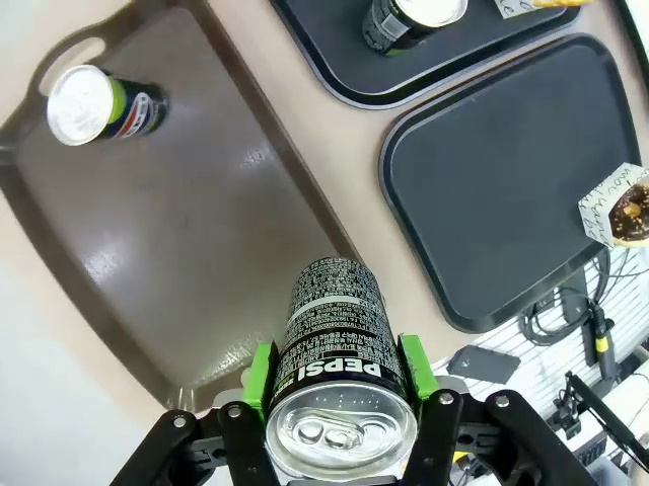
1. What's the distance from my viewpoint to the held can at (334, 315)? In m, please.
Roughly 0.138 metres.
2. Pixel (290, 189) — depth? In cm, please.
Roughly 33.2 centimetres.
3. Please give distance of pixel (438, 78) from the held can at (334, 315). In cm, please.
Roughly 27.4 centimetres.
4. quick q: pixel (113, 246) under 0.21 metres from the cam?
No.
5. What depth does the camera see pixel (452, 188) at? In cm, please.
Roughly 34.8 centimetres.
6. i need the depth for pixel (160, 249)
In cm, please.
Roughly 33.9 centimetres.
